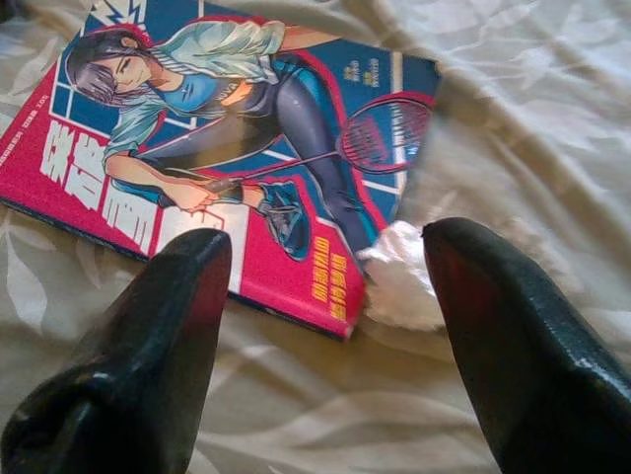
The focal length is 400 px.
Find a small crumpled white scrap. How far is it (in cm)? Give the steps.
Pixel: (402, 287)
Edge pixels: (383, 231), (407, 329)
Apparent span = √((407 − 383)² + (329 − 231)²) = 101 px
True span ≈ 4.1 cm
Distance from the camera = focal length × true span ÷ apparent span = 400 × 4.1 ÷ 101 = 16.2 cm
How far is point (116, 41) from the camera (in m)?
0.220
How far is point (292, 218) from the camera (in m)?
0.183
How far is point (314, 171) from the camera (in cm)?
19.1
